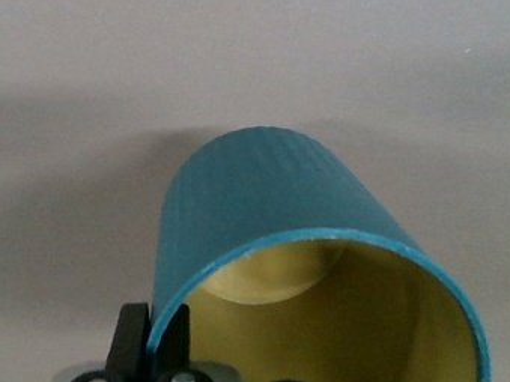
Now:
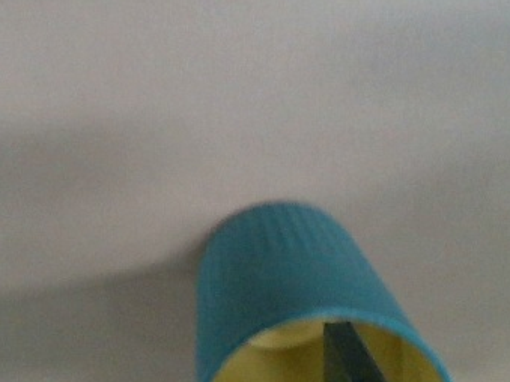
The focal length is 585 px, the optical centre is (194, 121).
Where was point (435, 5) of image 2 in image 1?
out of view
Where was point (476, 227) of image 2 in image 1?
[392, 178]
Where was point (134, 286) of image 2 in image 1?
[76, 188]
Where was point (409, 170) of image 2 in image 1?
[339, 116]
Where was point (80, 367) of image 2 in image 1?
[17, 257]
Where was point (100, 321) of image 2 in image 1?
[40, 216]
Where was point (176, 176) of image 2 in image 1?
[127, 92]
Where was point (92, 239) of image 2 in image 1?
[43, 140]
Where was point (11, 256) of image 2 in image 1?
out of view
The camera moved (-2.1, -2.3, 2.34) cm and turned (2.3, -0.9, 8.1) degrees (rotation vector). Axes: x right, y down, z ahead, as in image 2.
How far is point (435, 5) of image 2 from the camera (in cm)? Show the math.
In image 1: out of view, so can't triangulate
Depth by eye ≈ 24.3 cm
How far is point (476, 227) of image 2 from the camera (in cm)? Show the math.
In image 1: (392, 178)
Lens distortion: small
Without the rotation = (392, 178) rotated by (-2.3, 0.9, -8.1) degrees = (411, 173)
Shift in x = 411 - 476 = -65 px
Pixels from centre = 411 - 194 = 217 px
Depth = (focal length * move right - pixels from centre * move ahead) / shift = (585 * (-2.1) - 217 * 2.34) / (-65) = (-1228.5 - 507.78) / (-65) = -1736.28 / (-65) = 26.7 cm
